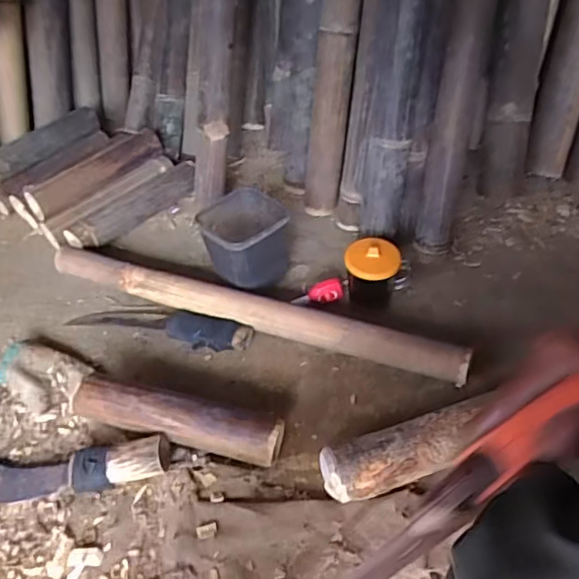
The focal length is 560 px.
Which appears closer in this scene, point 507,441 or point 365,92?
point 507,441

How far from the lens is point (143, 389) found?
2.229ft

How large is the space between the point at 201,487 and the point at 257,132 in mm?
809

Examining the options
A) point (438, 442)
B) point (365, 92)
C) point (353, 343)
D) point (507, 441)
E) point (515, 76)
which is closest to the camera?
point (507, 441)

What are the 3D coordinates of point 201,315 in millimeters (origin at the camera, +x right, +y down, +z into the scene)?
(-128, 38, 809)

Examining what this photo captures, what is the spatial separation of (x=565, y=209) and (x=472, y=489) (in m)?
0.750

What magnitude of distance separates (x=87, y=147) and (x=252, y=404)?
71.8 cm

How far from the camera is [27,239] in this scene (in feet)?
3.302

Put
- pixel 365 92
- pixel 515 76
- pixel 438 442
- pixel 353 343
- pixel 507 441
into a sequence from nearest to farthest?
pixel 507 441, pixel 438 442, pixel 353 343, pixel 365 92, pixel 515 76

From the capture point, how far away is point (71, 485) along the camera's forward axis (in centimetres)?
64.4

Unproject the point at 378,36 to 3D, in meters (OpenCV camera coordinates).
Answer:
(0.124, -0.351, 0.771)

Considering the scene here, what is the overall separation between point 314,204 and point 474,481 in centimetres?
68.7

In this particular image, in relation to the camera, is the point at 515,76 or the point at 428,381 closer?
the point at 428,381

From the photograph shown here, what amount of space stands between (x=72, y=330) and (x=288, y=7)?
2.135 feet

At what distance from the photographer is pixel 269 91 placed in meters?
1.150

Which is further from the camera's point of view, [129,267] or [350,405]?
[129,267]

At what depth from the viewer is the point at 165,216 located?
101.8 centimetres

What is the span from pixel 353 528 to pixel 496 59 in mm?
758

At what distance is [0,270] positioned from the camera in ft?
3.116

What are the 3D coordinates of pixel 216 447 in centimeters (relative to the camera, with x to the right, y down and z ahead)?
(-8.6, 18.5, 65.2)

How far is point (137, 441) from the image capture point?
2.100 ft

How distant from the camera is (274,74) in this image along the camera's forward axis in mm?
1130

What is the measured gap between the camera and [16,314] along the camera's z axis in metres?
0.873
